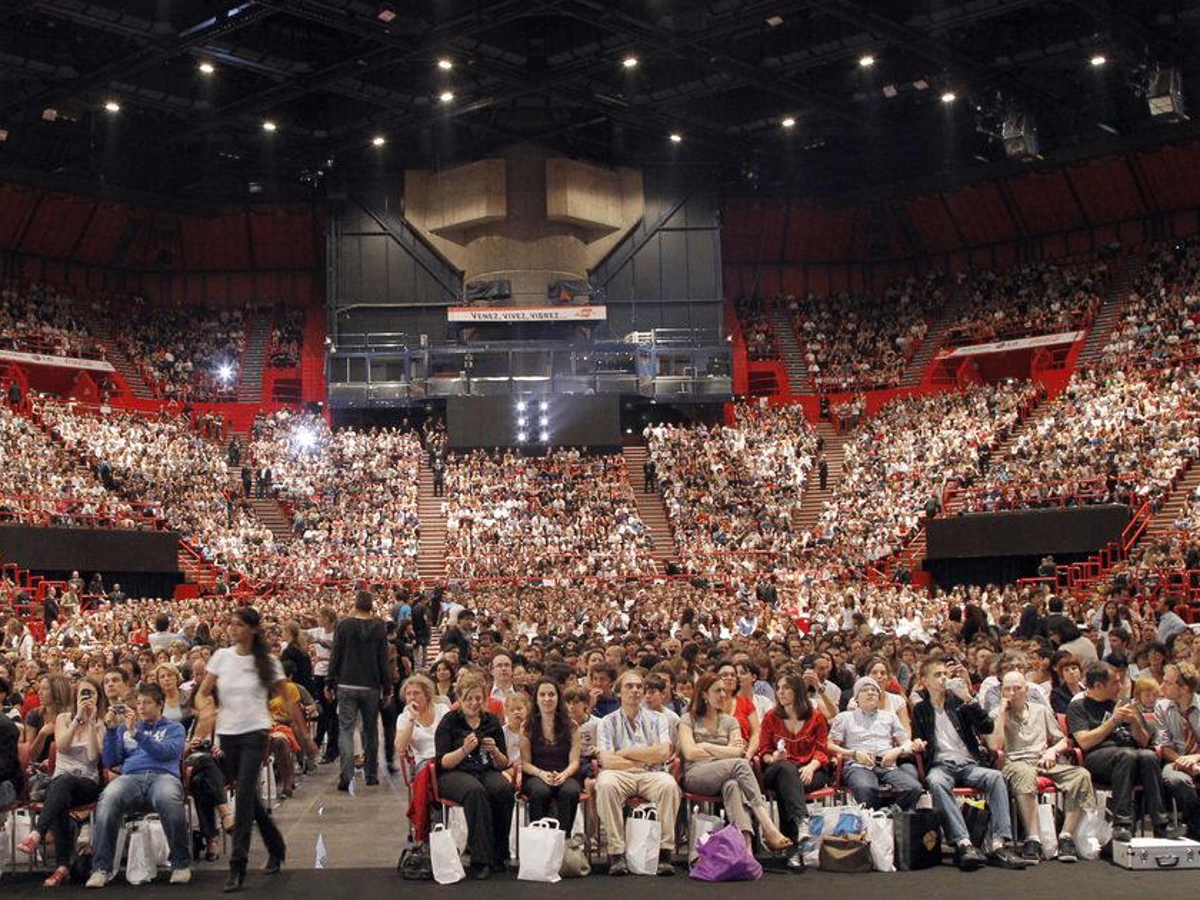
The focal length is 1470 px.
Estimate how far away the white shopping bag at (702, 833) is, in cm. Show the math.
Opposite edges: (722, 818), (689, 858)
Physical size ≈ 34.5 cm
Size in the image = √((722 − 689)² + (858 − 818)²) = 52 px
Distance from the camera = focal length × physical size / size in the image = 1470 × 34.5 / 52 = 975.3 cm
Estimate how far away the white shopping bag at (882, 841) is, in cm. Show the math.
Opposite edges: (879, 810), (882, 872)
Physical size ≈ 40.1 cm
Size in the image = √((882 − 879)² + (872 − 810)²) = 62 px
Distance from the camera = focal length × physical size / size in the image = 1470 × 40.1 / 62 = 950.8 cm
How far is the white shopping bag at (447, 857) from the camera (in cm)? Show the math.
Opposite edges: (436, 824), (454, 883)
Physical size ≈ 39.4 cm
Size in the image = √((454 − 436)² + (883 − 824)²) = 62 px
Distance from the camera = focal length × physical size / size in the image = 1470 × 39.4 / 62 = 934.2 cm
